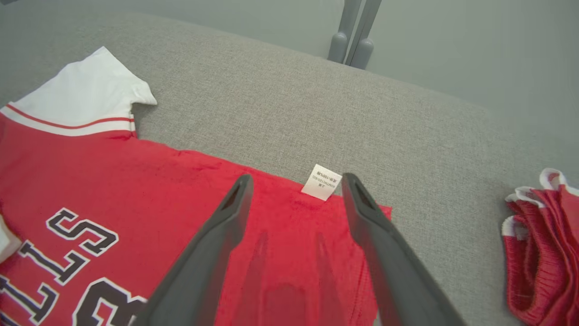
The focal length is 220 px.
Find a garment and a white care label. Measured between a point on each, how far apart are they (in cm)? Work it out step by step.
Garment: pixel (111, 197), depth ≈ 20.2 cm
White care label: pixel (324, 179), depth ≈ 19.6 cm
Gap in the image plane ≈ 19.6 cm
Depth gap = 20.2 - 19.6 = 0.6 cm
Total distance = √(gap in the image plane² + depth gap²) = √(19.6² + 0.6²) = 19.6 cm
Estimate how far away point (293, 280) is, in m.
0.183
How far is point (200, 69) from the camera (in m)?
0.294
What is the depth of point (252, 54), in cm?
32.4
